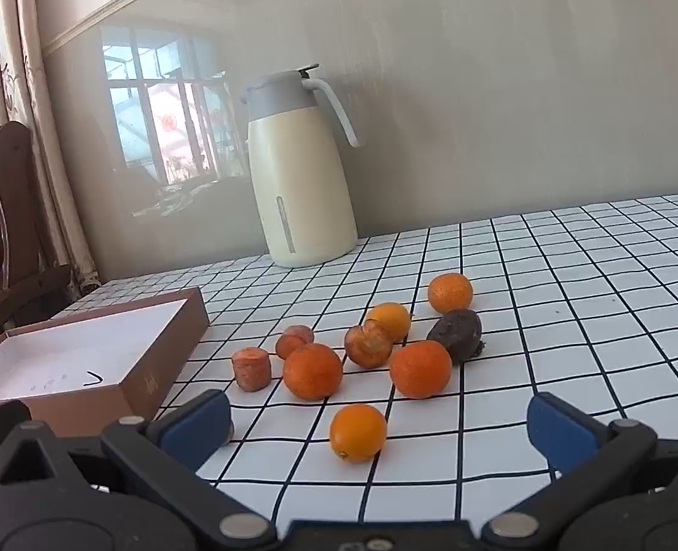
The camera's distance to the spot at (555,522) comes out to 0.053 metres.
When the spot at (502,114) and the spot at (674,220) are compared by camera distance, the farther is the spot at (502,114).
Of the spot at (356,393) and the spot at (67,56), the more remote from the camera is the spot at (67,56).
A straight line from the spot at (67,56) to the spot at (674,220) would be 1.145 metres long.
The depth at the spot at (506,308) is 0.380 metres.
Relative to the camera, the spot at (164,409) sits at a depth of 0.348 metres.
